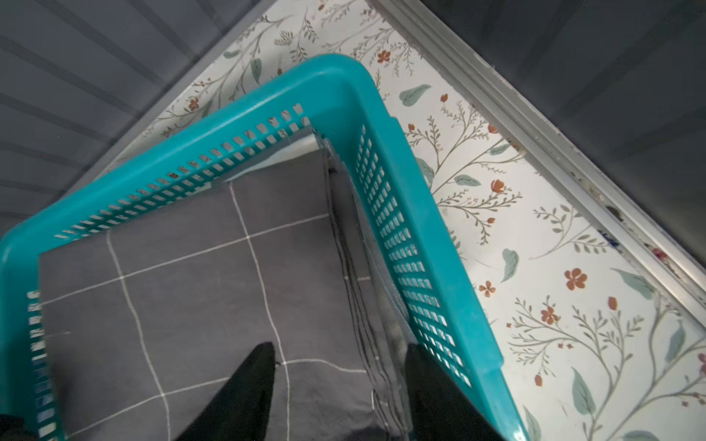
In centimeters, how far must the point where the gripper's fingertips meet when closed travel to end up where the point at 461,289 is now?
6.8

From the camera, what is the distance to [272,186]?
0.171 metres

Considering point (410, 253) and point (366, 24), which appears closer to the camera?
point (410, 253)

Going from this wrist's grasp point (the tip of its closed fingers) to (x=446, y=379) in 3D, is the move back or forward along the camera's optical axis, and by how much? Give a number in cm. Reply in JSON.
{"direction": "back", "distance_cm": 2.2}

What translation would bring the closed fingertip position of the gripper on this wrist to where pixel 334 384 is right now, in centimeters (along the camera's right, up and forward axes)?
(-0.8, -5.2, 6.8)

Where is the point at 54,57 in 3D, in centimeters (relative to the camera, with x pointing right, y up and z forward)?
(-28.4, 14.6, 24.0)

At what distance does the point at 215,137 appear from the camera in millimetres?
174

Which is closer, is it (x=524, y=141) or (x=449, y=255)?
(x=449, y=255)

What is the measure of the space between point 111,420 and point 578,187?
0.420 m

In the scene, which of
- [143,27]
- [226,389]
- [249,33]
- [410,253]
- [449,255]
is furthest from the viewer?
[249,33]

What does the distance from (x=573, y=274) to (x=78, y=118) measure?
538 mm

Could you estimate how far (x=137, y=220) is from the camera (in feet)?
0.604

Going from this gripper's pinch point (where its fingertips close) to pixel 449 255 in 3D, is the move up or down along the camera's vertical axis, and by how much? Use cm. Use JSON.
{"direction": "up", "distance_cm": 3.2}

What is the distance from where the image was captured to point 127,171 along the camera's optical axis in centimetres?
17.7

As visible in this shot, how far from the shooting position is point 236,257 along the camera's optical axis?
6.74 inches

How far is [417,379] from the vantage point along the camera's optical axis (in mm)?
82

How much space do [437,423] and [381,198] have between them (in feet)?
0.422

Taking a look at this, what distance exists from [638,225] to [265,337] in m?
0.326

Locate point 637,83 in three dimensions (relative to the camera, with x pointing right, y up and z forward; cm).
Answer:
(21.5, 9.2, 18.2)

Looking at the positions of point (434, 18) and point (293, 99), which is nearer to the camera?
point (293, 99)

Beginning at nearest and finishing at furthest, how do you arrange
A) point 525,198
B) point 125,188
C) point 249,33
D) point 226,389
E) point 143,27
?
1. point 226,389
2. point 125,188
3. point 525,198
4. point 143,27
5. point 249,33

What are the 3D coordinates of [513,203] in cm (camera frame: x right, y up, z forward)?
(15.5, 1.3, 22.7)

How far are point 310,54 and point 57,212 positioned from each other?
0.270 meters

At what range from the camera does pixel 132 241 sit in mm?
182

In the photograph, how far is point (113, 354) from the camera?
0.590 feet

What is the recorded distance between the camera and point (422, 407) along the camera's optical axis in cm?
7.8

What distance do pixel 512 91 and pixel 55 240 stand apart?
456 millimetres
